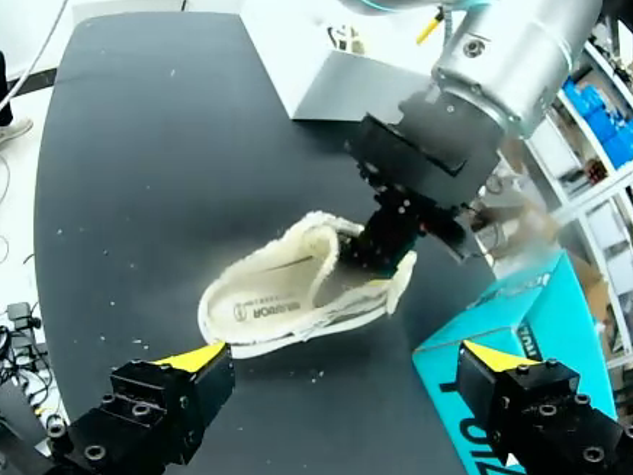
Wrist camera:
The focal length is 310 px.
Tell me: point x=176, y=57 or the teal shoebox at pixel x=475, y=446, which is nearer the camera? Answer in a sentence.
The closer one is the teal shoebox at pixel x=475, y=446.
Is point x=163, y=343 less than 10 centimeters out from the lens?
No.
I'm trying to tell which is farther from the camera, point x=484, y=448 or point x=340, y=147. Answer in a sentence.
Point x=340, y=147 is further.
